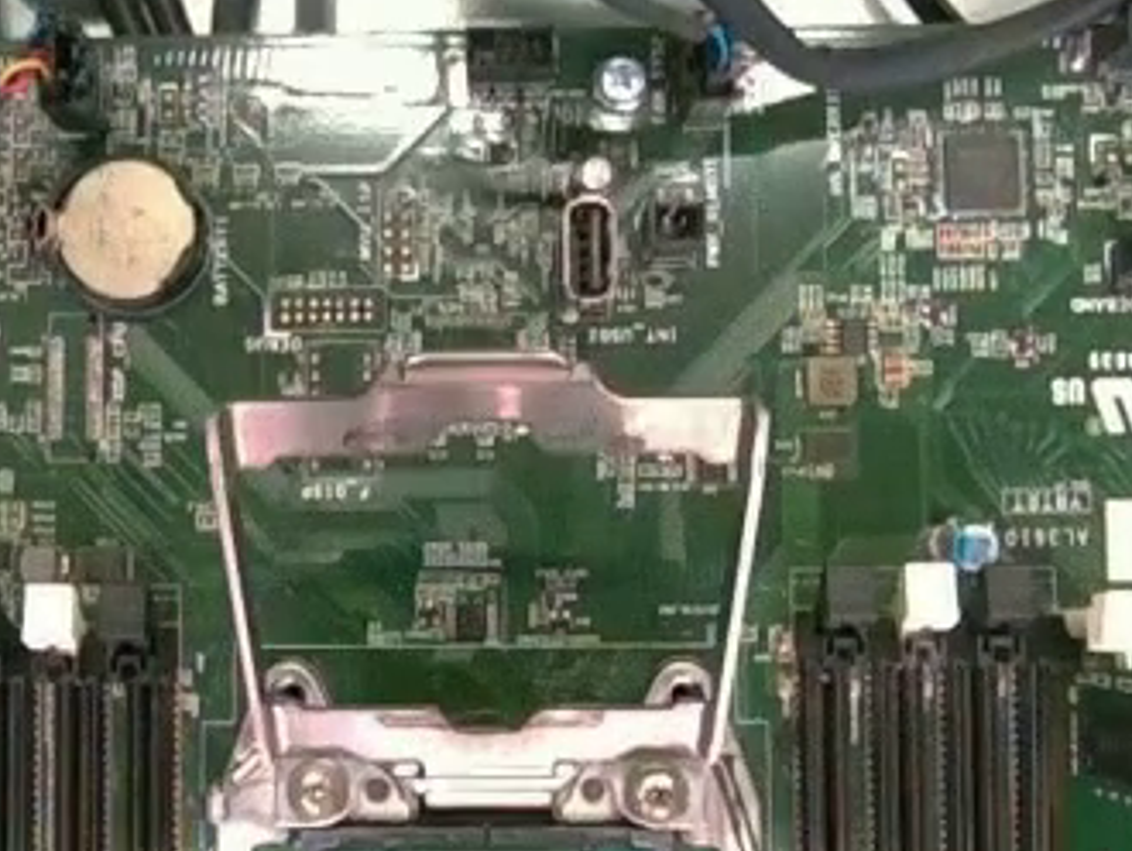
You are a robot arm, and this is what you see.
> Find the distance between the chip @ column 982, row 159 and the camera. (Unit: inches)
Approximately 7.7 in.
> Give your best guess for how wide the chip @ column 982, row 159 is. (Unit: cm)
My estimate is 1.2 cm.
